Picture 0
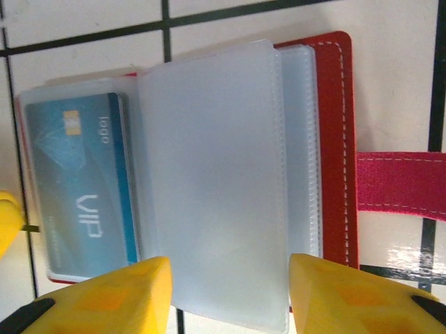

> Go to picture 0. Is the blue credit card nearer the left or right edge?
Left.
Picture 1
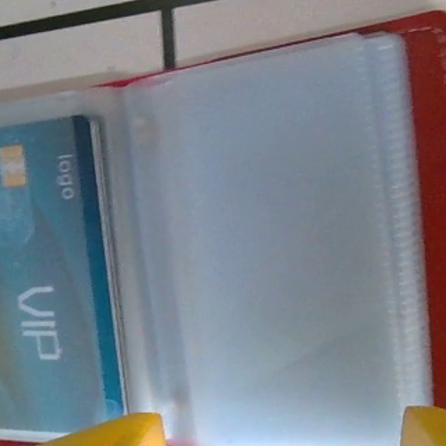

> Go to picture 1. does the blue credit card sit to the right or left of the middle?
Left.
